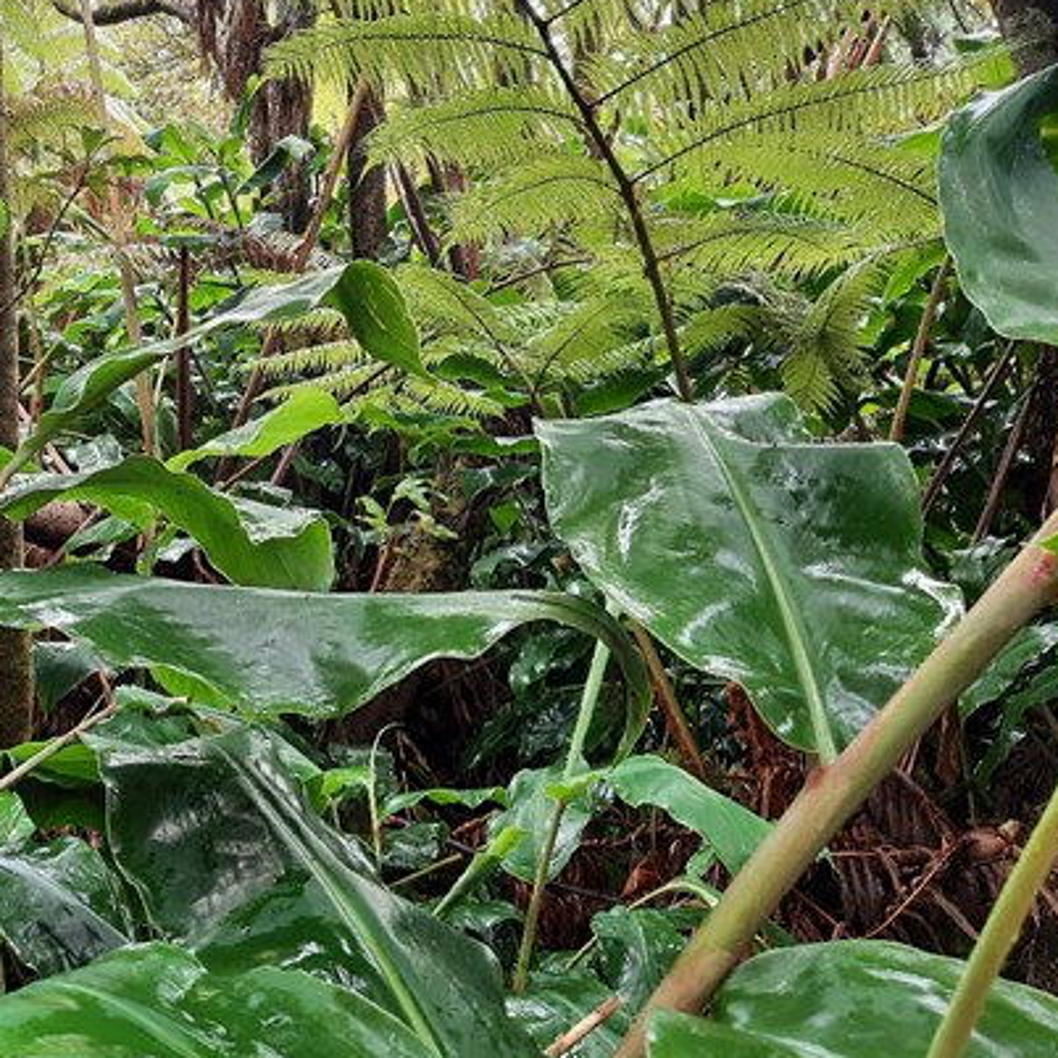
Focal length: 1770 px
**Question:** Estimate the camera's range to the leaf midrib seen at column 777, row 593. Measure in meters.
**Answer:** ~1.037 m

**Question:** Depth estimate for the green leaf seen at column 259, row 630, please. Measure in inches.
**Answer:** ~38.5 in

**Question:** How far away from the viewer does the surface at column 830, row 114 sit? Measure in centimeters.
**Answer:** ~192.8 cm

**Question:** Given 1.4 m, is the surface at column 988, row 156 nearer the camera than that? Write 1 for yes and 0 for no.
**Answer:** 1

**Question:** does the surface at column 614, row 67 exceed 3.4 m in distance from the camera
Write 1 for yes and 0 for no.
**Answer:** 0

